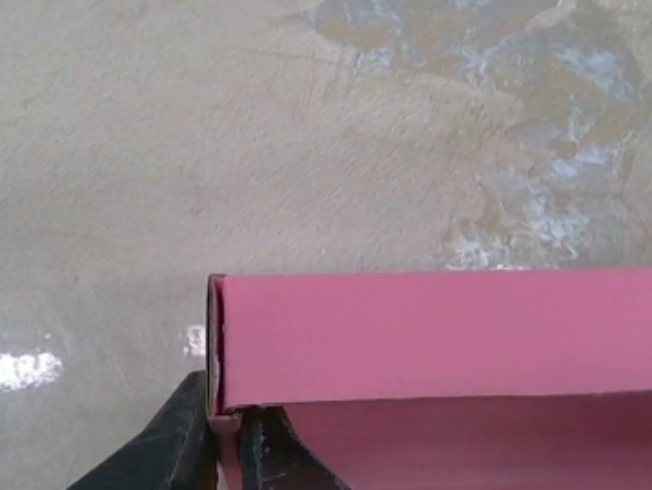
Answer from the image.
Any idea how far the surface at [61, 117] is from the surface at [294, 40]?
(1) 36 mm
(2) 73 mm
(3) 150 mm
2
depth from camera for the surface at [124, 239]
(1) 129 mm
(2) 87 mm
(3) 286 mm
(4) 192 mm
4
Which lies at a shorter distance from the camera: the surface at [294, 40] or the surface at [496, 326]?
(1) the surface at [496, 326]
(2) the surface at [294, 40]
1
How far is the surface at [61, 117] from me, looking through this camera?
(1) 199 mm
(2) 379 mm
(3) 721 mm
1
In this picture, how far from the camera is the surface at [509, 146]?
(1) 580 mm
(2) 221 mm
(3) 358 mm
2
